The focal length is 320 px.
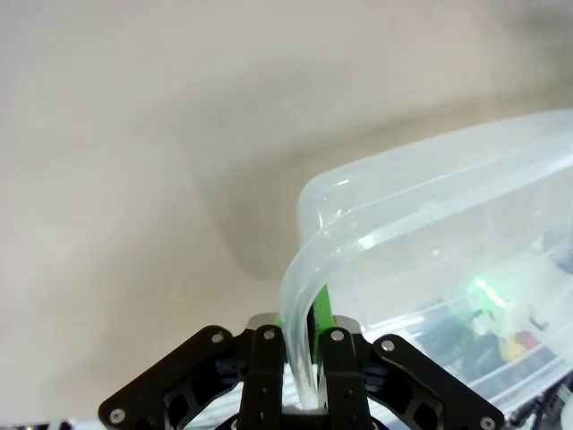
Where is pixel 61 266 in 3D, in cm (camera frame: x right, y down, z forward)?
(-19.9, 4.1, 23.8)

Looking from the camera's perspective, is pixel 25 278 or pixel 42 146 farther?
pixel 25 278

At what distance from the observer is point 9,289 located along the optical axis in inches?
9.26

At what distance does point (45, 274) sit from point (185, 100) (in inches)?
8.00

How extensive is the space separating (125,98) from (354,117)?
0.553 feet

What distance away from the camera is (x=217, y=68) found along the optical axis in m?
0.205

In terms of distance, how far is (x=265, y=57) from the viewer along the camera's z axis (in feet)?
0.680

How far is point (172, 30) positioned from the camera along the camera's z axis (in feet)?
0.619

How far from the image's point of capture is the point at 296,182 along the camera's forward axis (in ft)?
0.804

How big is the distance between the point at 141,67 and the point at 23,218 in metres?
0.165

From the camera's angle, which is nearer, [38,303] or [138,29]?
[138,29]

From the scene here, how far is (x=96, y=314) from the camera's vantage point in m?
0.260

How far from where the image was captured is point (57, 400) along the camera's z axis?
0.297 metres

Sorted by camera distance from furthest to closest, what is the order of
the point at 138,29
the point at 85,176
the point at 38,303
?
1. the point at 38,303
2. the point at 85,176
3. the point at 138,29

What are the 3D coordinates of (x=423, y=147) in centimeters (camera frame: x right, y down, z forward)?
(11.4, -6.0, 25.0)

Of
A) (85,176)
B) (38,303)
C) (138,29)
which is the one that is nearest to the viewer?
(138,29)

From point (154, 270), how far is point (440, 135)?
26.7cm

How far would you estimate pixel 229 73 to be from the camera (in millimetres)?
207

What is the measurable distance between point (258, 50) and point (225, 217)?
0.413 ft

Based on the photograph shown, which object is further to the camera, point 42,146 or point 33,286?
point 33,286

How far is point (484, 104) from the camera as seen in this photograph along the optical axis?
0.245 meters

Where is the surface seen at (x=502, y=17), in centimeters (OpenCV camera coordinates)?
(20.6, -19.2, 21.5)

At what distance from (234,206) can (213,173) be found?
0.030 m
